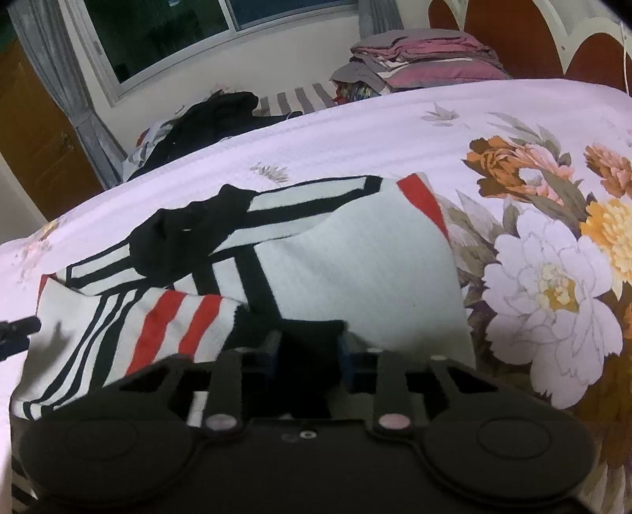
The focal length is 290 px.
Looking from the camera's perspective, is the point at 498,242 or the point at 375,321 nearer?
the point at 375,321

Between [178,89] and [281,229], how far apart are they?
174.6 cm

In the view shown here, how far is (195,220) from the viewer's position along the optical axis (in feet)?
0.938

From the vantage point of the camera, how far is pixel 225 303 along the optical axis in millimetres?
198

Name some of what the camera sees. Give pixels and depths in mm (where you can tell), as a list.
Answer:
- garment (308, 336)
- striped sleeve (157, 328): 187 mm

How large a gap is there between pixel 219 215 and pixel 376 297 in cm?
18.2

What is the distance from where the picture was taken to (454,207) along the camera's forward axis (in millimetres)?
220

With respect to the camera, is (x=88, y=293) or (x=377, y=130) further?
(x=377, y=130)

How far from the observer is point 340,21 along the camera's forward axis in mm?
1243

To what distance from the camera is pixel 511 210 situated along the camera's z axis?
201 millimetres

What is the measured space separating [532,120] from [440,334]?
1.126 feet

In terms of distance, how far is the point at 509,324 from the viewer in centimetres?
15.0

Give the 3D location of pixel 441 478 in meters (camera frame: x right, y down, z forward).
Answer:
(0.023, 0.037, 0.039)

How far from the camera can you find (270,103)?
1.375 m

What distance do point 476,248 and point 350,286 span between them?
9.9cm

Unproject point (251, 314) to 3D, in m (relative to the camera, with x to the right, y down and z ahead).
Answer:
(-0.040, 0.029, 0.189)

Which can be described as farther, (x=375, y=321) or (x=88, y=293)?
(x=88, y=293)

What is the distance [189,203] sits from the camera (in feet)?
1.019
